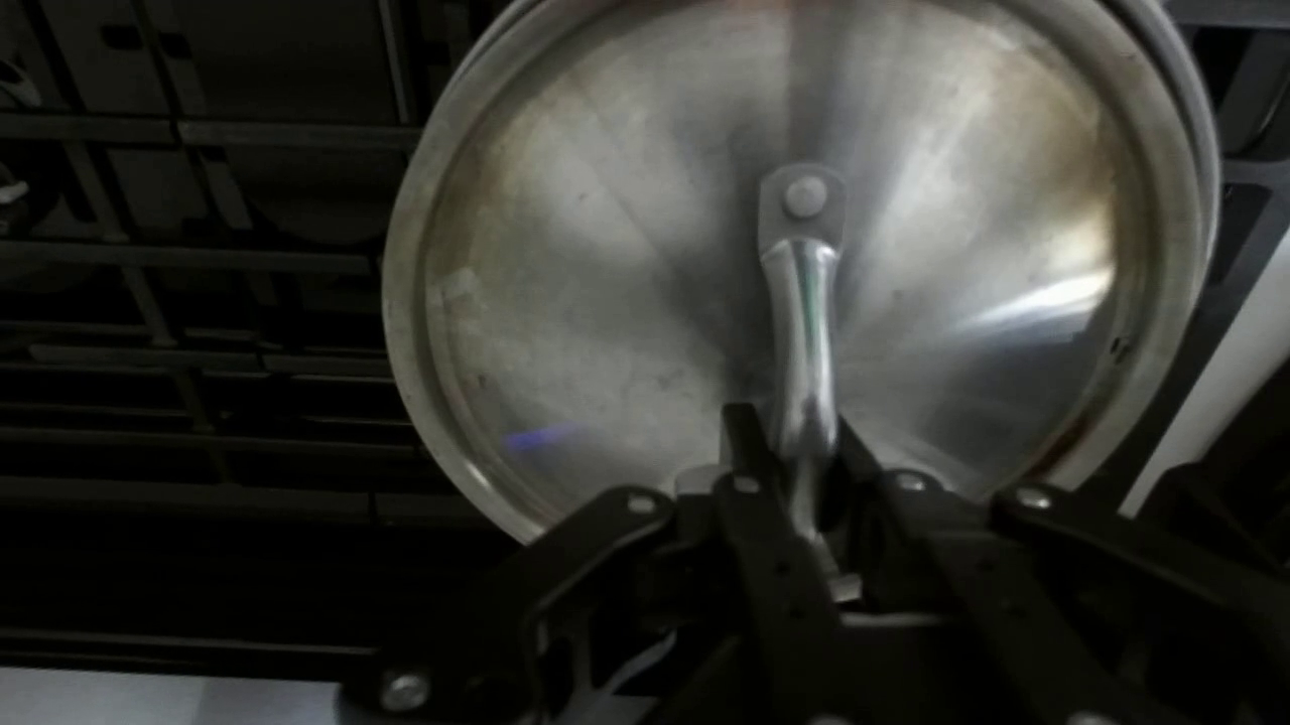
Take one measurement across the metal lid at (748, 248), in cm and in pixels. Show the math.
Real span ~ 18.2 cm
Opposite edges: (385, 284), (1202, 204)
Span in the image = sqrt((1202 - 385)**2 + (284 - 204)**2) = 821 px
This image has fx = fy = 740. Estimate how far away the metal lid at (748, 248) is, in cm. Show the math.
Distance = focal length * real span / span in the image = 740 * 18.2 / 821 = 16.4 cm
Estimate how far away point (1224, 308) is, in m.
0.282
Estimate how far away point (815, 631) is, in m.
0.084
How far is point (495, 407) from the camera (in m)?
0.195
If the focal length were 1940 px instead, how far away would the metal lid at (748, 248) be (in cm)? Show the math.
Distance = focal length * real span / span in the image = 1940 * 18.2 / 821 = 43.0 cm
